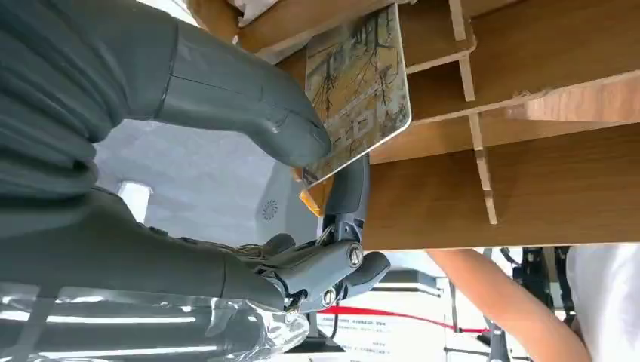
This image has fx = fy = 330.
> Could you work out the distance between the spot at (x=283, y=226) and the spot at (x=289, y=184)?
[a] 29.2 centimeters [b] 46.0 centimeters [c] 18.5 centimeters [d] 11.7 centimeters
[c]
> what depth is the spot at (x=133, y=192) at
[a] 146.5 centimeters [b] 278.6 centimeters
[b]
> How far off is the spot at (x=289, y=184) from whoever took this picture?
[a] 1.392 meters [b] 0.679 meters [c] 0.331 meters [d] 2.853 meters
[a]
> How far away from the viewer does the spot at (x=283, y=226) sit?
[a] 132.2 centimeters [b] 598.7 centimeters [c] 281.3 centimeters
[a]
